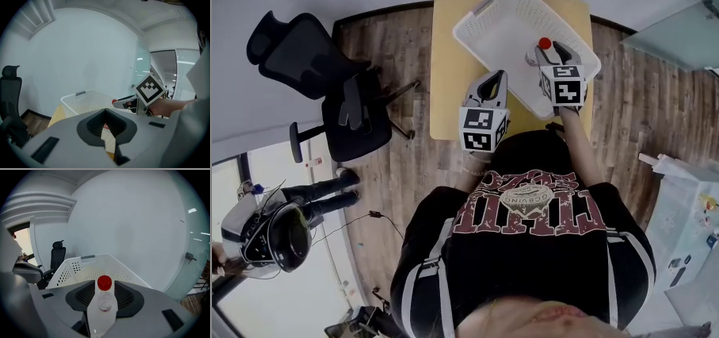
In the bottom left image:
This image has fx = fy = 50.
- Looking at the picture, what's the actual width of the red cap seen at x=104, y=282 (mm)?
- Approximately 30 mm
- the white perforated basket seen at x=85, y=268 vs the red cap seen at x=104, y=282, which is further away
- The white perforated basket
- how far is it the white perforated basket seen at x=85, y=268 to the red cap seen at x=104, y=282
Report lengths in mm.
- Approximately 214 mm
